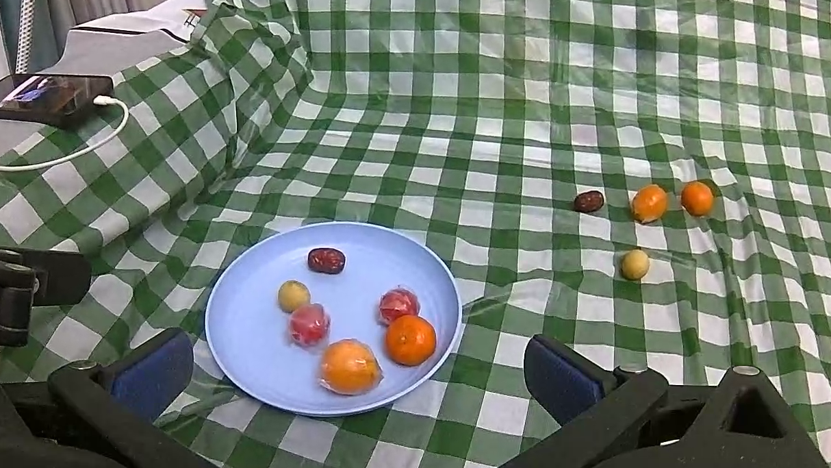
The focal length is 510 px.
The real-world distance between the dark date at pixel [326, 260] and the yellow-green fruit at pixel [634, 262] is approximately 27 cm.
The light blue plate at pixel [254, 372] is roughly 19 cm across.
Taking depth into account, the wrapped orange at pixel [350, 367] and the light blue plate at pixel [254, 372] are 8 cm apart.
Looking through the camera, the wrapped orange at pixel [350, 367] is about 33 cm away.
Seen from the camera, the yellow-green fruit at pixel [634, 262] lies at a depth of 40 cm.
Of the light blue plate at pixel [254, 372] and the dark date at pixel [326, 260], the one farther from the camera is the dark date.
